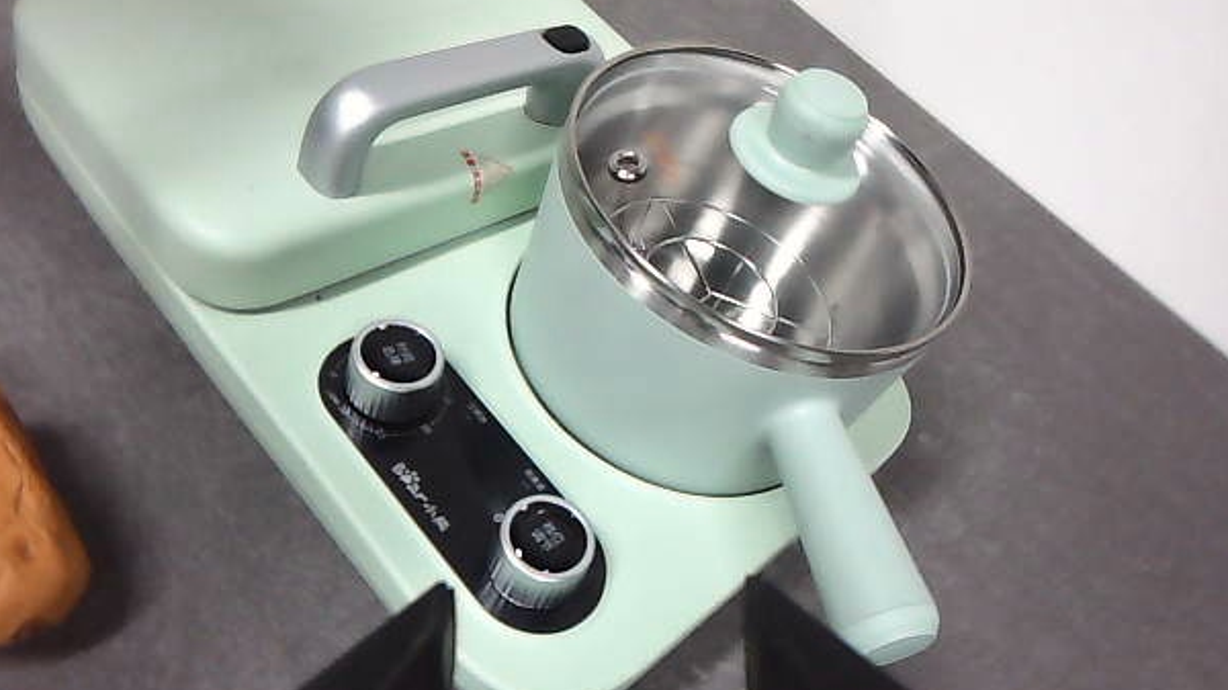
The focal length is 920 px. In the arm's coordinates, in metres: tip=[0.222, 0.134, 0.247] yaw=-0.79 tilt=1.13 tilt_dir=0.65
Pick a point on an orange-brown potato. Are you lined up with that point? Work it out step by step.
Orange-brown potato: at (11, 568)
Spot straight below the gripper: below the picture
Gap right in the picture ≈ -0.135 m
Gap up in the picture ≈ 0.090 m
Picture right, in the arm's axes = (cos(yaw), sin(yaw)) = (cos(-0.79), sin(-0.79)) = (0.704, -0.710)
Picture up, in the arm's axes = (-sin(yaw), cos(yaw)) = (0.710, 0.704)
Move = gap right * picture right + gap up * picture up = -0.135 * (0.704, -0.710) + 0.090 * (0.710, 0.704) = (-0.031, 0.159) m
New position = tip + move = (0.222, 0.134) + (-0.031, 0.159) = (0.191, 0.293) m
Distance to move = sqrt((-0.031)^2 + 0.159^2) = 0.162 m
Lined up (within 0.02 m)? 0.162 >= 0.02, so no
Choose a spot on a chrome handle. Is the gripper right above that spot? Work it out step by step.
Chrome handle: at (551, 60)
Spot straight below the gripper: below the picture
Gap right in the picture ≈ 0.002 m
Gap up in the picture ≈ 0.286 m
Picture right, in the arm's axes = (cos(yaw), sin(yaw)) = (cos(-0.79), sin(-0.79)) = (0.704, -0.710)
Picture up, in the arm's axes = (-sin(yaw), cos(yaw)) = (0.710, 0.704)
Move = gap right * picture right + gap up * picture up = 0.002 * (0.704, -0.710) + 0.286 * (0.710, 0.704) = (0.204, 0.200) m
New position = tip + move = (0.222, 0.134) + (0.204, 0.200) = (0.426, 0.334) m
Distance to move = sqrt(0.204^2 + 0.200^2) = 0.286 m
Lined up (within 0.02 m)? 0.286 >= 0.02, so no
